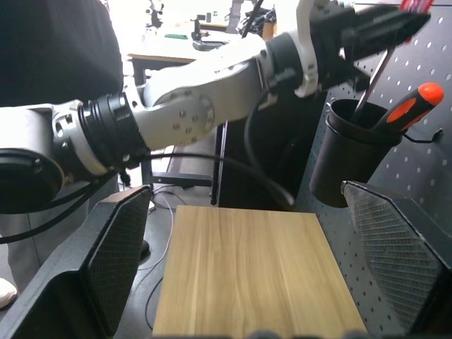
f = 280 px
The screwdriver at column 421, row 100 — how wide is it in reality (m)? Leave out the unit.
Answer:
0.024
